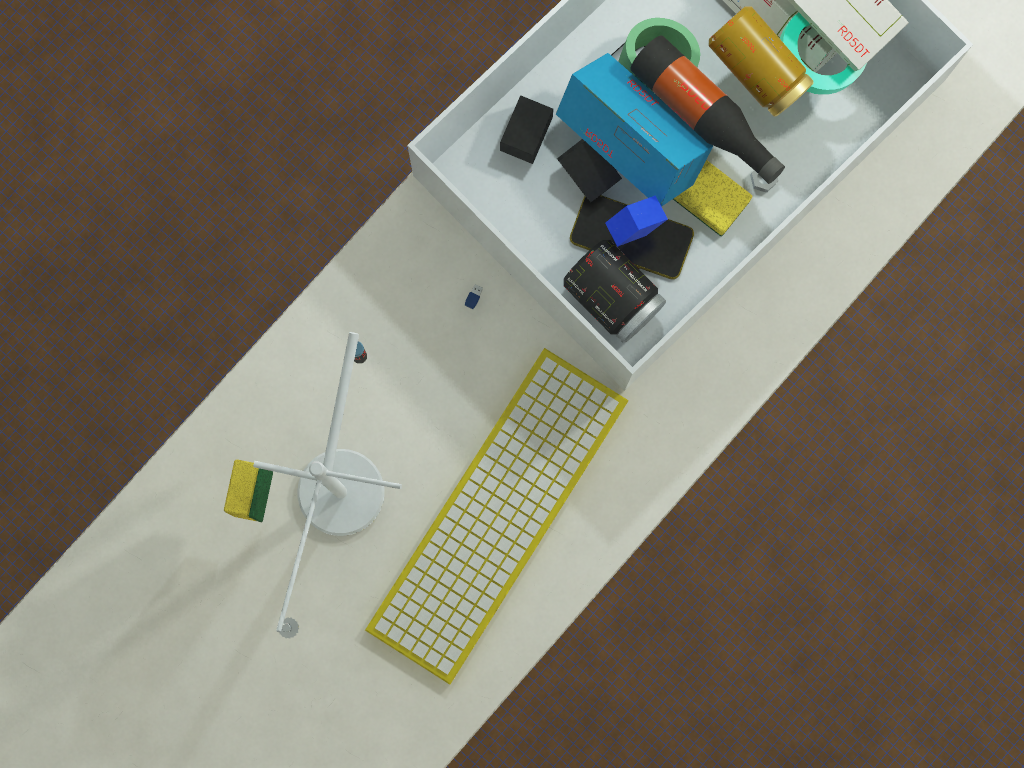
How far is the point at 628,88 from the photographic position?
8.719 feet

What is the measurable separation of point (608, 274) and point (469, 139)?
280 millimetres

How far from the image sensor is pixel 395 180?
3409 mm

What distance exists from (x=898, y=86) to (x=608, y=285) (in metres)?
0.492

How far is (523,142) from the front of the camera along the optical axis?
2712mm

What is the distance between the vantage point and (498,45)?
343.8 centimetres

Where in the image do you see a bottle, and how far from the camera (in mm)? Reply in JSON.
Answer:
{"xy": [702, 105], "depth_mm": 2606}

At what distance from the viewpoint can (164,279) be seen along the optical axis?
11.110ft

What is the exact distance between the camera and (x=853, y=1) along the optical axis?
103.16 inches

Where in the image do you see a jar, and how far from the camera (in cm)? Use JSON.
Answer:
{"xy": [760, 61], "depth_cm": 259.1}

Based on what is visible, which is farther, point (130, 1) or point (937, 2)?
point (130, 1)

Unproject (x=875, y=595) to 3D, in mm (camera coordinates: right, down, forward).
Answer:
(582, 338, 3327)

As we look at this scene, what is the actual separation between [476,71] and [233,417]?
958 mm

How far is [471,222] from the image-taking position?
2659 mm

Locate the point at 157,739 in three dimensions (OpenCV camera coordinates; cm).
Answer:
(-45.4, 45.6, 266.4)

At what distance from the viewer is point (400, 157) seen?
3413 millimetres

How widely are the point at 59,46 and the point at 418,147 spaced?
106.4 cm

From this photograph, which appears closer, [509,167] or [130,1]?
[509,167]

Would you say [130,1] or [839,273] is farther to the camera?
[130,1]
